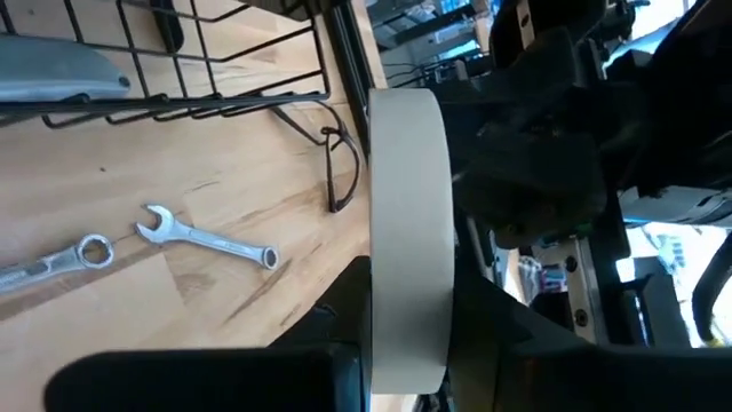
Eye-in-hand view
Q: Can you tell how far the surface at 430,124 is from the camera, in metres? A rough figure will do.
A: The surface at 430,124 sits about 0.10 metres away.
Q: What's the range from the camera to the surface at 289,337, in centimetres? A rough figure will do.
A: 6 centimetres.
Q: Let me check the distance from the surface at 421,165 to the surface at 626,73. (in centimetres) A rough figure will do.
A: My estimate is 12 centimetres.
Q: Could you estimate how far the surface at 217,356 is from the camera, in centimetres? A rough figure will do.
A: The surface at 217,356 sits about 3 centimetres away.
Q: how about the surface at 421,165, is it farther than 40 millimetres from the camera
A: yes
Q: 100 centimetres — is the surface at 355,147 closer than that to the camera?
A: yes
